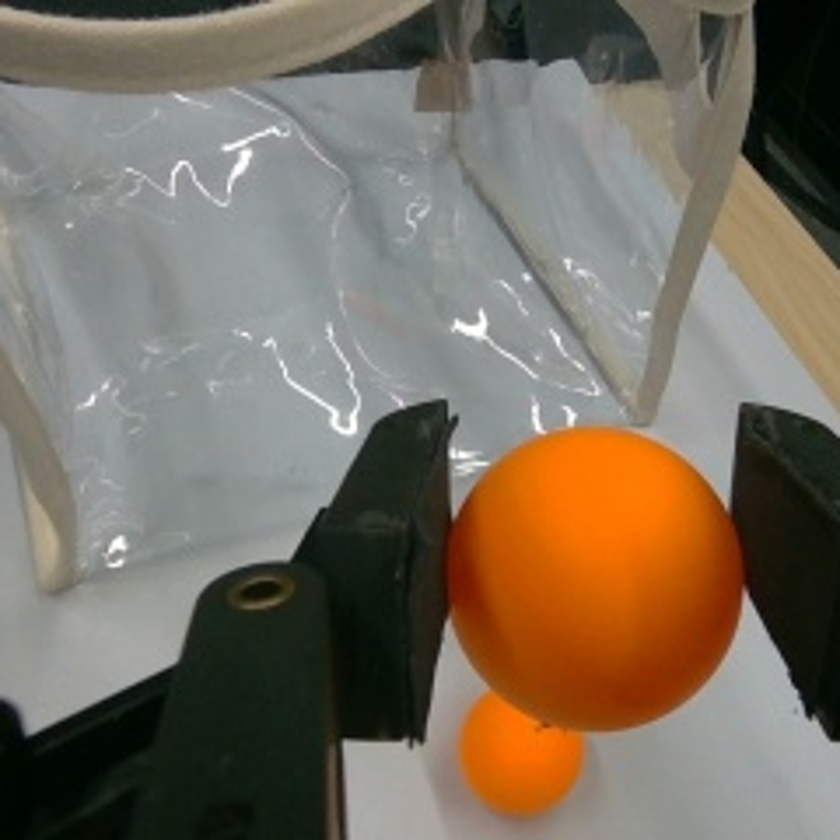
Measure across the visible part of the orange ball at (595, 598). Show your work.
Physical size ≈ 3.5 cm
Opposite edges: (595, 428), (595, 729)
Size in pixels = 729 - 428 = 301 px
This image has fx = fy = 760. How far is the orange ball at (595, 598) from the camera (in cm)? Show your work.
Distance = focal length × physical size / size in pixels = 760 × 3.5 / 301 = 8.8 cm
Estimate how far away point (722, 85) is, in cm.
19.2
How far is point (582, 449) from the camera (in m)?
0.093
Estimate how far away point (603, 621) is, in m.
0.082
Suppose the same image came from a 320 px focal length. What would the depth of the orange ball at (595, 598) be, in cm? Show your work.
Distance = focal length × physical size / size in pixels = 320 × 3.5 / 301 = 3.7 cm
